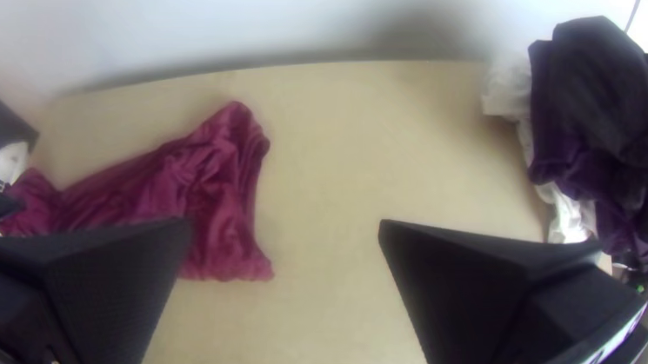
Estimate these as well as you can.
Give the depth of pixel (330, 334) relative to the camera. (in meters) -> roughly 0.302 m
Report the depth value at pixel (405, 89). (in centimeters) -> roughly 42.0 cm
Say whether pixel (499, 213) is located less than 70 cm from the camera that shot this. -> yes
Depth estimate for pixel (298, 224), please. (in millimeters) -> roughly 360 mm
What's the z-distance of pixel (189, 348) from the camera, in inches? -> roughly 12.0 in
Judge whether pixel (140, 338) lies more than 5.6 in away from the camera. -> no
